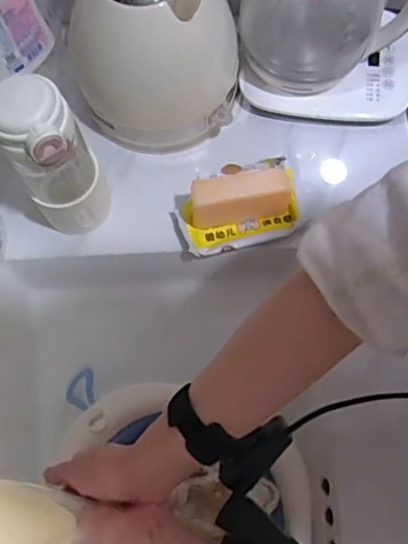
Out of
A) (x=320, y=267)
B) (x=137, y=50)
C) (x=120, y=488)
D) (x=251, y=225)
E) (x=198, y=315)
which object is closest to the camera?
(x=320, y=267)

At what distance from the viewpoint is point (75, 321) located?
668 mm

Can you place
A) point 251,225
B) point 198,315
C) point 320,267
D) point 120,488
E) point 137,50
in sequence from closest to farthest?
1. point 320,267
2. point 120,488
3. point 137,50
4. point 251,225
5. point 198,315

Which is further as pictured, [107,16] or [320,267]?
[107,16]

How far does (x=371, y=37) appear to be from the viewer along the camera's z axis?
1.982ft

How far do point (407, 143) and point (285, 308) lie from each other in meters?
0.388

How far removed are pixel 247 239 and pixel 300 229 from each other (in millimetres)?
60

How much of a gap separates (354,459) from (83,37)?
508 millimetres

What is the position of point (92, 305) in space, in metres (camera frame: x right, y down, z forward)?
(-0.134, 0.040, 0.667)

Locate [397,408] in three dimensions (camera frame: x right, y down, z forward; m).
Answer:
(0.192, 0.134, 0.563)

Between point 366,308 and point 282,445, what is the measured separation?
7.08 inches

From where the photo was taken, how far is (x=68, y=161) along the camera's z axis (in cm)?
51.9

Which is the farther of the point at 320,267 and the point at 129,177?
the point at 129,177

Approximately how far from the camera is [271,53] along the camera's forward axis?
60.6cm

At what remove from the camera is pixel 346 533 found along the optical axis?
552mm

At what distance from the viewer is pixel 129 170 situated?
676 millimetres

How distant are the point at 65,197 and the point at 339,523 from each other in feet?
1.365

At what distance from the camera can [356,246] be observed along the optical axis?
344mm

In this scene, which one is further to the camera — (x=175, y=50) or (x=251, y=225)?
(x=251, y=225)

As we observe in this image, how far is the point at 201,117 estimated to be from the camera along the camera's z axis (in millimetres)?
625

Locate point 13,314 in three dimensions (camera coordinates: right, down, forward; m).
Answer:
(-0.220, 0.048, 0.639)

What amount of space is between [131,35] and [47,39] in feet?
0.646

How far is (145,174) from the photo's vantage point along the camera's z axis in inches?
26.74
